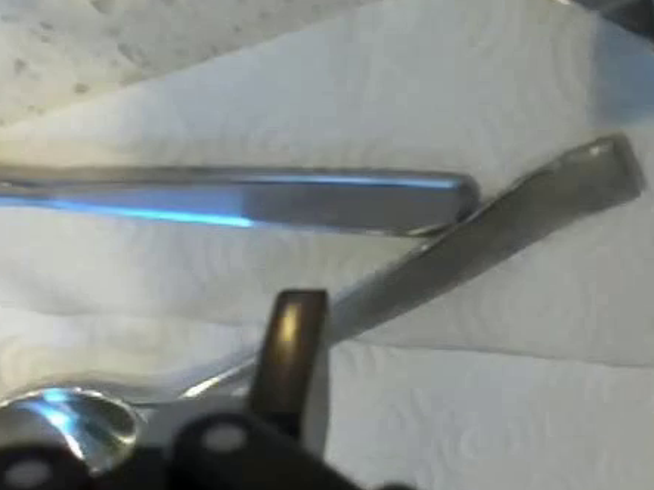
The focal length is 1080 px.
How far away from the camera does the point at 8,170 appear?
25.3 cm

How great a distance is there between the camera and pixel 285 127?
0.804ft

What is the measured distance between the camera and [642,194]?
0.819 ft

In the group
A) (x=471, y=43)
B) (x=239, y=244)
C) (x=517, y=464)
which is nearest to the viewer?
(x=471, y=43)

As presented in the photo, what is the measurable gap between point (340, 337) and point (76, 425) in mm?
68

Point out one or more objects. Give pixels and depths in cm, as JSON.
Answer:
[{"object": "knife", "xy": [202, 195], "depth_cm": 25.3}, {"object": "spoon", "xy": [482, 250], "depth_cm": 25.7}]

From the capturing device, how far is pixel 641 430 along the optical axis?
28.2cm

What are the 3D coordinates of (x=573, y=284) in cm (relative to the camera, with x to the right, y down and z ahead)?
(6.1, 1.0, 26.3)

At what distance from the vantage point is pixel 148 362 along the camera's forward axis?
27.8 cm

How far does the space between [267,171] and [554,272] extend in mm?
74

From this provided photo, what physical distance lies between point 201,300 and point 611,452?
0.116 metres

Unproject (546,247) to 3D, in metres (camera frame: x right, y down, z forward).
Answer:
(0.053, 0.001, 0.258)

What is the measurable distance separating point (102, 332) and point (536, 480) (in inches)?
4.74

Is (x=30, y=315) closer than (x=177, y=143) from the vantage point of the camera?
No

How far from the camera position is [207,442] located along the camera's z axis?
0.377 feet

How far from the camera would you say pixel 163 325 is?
27.3 centimetres

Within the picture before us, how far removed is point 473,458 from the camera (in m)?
0.287

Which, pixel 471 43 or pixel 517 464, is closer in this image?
pixel 471 43
